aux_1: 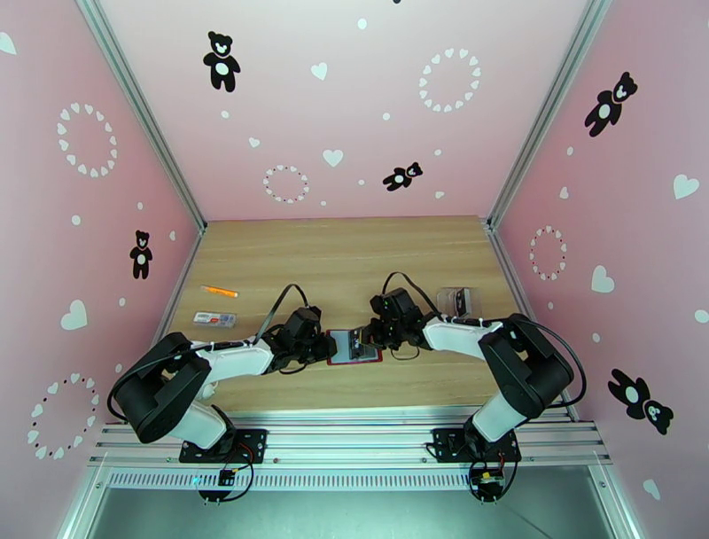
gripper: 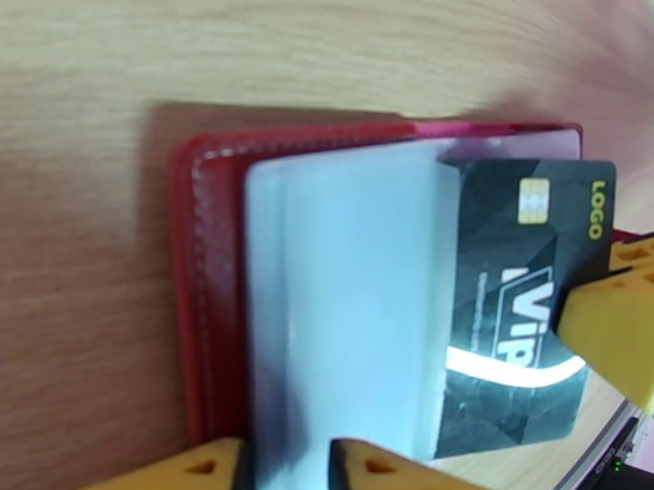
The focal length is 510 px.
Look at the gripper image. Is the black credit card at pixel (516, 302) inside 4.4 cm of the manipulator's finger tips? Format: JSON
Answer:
{"estimate": false}
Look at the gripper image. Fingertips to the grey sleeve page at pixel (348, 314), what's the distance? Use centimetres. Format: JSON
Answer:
{"estimate_cm": 3.1}
